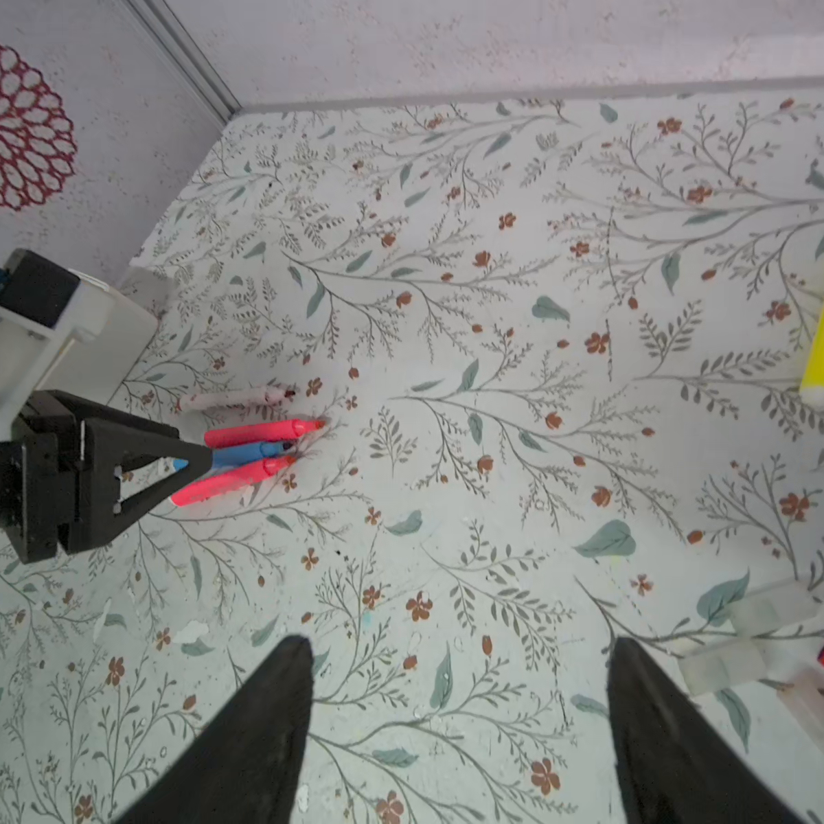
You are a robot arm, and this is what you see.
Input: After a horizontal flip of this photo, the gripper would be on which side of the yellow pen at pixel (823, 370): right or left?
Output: right
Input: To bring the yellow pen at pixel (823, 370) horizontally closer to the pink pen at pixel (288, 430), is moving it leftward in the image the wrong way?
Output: no
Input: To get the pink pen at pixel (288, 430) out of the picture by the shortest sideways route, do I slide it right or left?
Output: left
